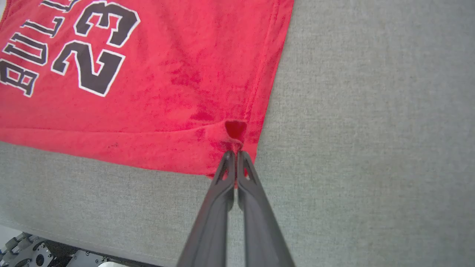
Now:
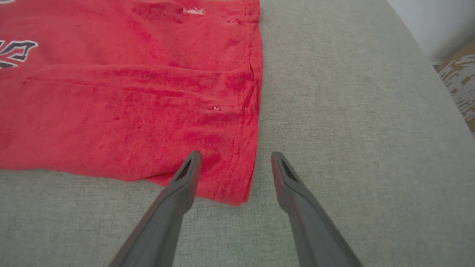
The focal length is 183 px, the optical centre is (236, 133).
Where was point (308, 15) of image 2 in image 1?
out of view
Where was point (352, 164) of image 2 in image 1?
[384, 77]
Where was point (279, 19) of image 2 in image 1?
out of view
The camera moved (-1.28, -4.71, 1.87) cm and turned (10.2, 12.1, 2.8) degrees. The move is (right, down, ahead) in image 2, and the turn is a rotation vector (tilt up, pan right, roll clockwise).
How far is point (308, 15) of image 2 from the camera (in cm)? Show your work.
In image 1: out of view, so can't triangulate
Estimated depth ≈ 22.5 cm
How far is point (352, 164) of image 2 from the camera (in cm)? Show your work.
In image 1: (384, 77)
Lens distortion: too large to triangulate
Estimated depth ≈ 14.9 cm
